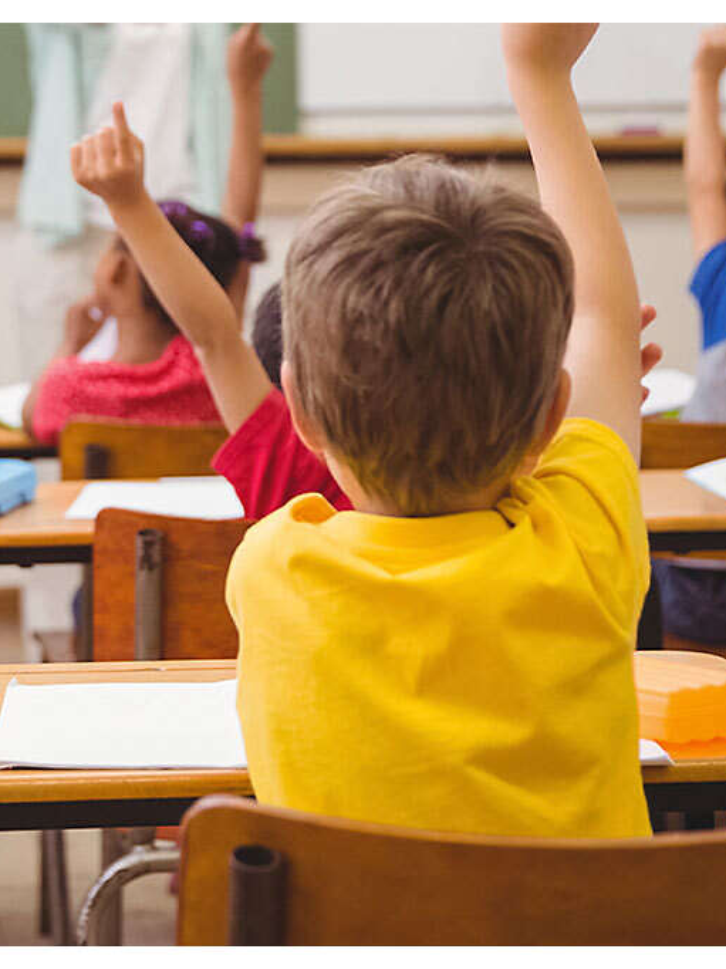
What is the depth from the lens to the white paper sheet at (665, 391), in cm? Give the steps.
Opposite edges: (644, 385), (695, 385)
True size parallel to the image plane ≈ 11.5 cm
Apparent size = 695 - 644 = 51 px
Focal length ≈ 1570 px
Distance from the camera = focal length * true size / apparent size = 1570 * 11.5 / 51 = 354.0 cm
